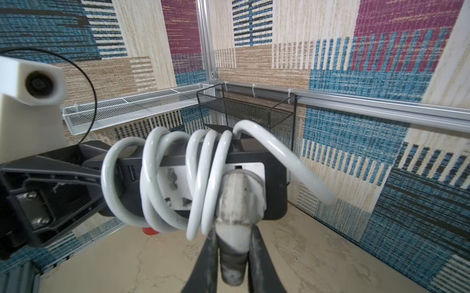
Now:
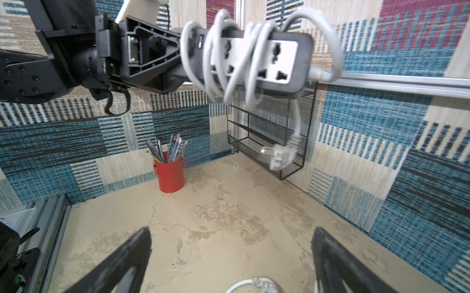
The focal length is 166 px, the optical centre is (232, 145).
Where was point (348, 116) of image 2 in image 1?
[330, 134]
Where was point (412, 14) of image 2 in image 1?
[388, 36]
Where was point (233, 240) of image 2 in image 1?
hidden
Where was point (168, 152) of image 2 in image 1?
hidden
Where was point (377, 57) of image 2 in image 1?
[354, 77]
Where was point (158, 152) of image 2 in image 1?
hidden
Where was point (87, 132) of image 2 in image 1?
hidden
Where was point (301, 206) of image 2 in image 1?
[292, 224]
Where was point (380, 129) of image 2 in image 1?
[362, 147]
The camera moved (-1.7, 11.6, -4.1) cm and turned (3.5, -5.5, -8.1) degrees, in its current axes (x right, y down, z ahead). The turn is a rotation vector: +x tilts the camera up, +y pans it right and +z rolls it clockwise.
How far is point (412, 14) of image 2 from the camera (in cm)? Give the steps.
In image 1: (388, 36)
Lens distortion: small, but non-square pixels can throw off triangulation
Depth by eye ≈ 32.8 cm
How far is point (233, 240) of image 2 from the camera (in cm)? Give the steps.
In image 1: hidden, so can't triangulate
Depth by eye ≈ 44.4 cm
